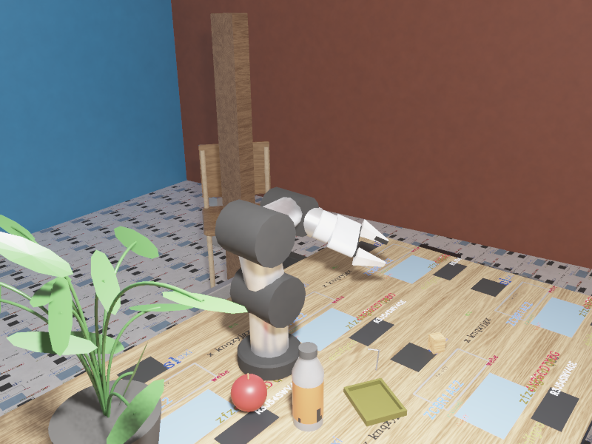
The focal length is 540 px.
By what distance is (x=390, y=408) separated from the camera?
0.922m

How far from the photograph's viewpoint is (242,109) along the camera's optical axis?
2.580m

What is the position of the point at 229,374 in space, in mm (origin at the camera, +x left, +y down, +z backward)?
(127, 289, -1016)

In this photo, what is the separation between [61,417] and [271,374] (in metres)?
0.378

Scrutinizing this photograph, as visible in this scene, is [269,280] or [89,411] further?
[269,280]

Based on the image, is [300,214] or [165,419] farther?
[300,214]

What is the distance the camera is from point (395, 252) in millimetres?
1519

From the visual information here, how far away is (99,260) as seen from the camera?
665 millimetres

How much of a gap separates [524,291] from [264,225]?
0.759m

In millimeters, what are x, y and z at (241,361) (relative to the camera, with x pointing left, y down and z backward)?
(102, 262, -1009)

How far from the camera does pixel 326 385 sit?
0.985 m

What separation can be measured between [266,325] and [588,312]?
0.750 m

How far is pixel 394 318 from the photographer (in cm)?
119.5

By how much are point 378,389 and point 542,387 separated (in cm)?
29.7

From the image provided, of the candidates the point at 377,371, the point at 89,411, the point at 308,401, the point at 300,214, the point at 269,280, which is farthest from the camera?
the point at 300,214

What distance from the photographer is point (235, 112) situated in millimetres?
2565

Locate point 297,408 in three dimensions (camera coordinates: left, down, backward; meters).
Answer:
(-0.002, 0.302, -0.869)

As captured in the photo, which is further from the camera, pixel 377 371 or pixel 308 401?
pixel 377 371

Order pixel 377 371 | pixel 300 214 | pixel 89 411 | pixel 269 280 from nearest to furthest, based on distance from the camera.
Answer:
pixel 89 411
pixel 269 280
pixel 377 371
pixel 300 214

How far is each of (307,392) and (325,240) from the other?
0.460 metres

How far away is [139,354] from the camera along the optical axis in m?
1.079

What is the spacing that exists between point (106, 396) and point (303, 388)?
0.296 metres

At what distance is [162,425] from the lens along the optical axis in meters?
0.893
